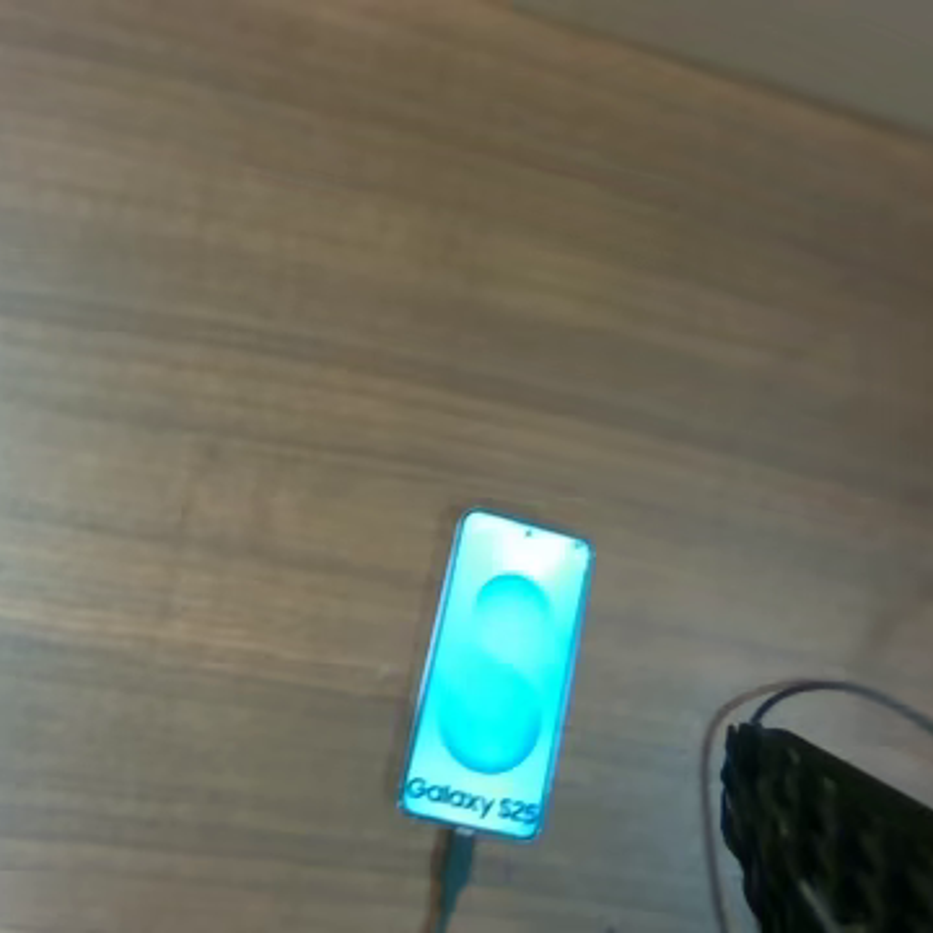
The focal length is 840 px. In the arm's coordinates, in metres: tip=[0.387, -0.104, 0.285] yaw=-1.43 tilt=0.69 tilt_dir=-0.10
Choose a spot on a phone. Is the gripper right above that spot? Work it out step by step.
Phone: at (493, 695)
Going straight down, the gripper lands at: (217, 676)
Offset right in the image ≈ 0.130 m
Offset up in the image ≈ -0.008 m
Image right, in the arm's axes = (cos(yaw), sin(yaw)) = (cos(-1.43), sin(-1.43)) = (0.140, -0.990)
Image up, in the arm's axes = (-sin(yaw), cos(yaw)) = (0.990, 0.140)
Move = offset right × image right + offset up × image up = 0.130 × (0.140, -0.990) + (-0.008) × (0.990, 0.140) = (0.010, -0.130) m
New position = tip + move = (0.387, -0.104) + (0.010, -0.130) = (0.397, -0.234) m
Length of the move = √(0.010² + (-0.130)²) = 0.130 m
Lined up (within 0.02 m)? 0.130 ≥ 0.02, so no
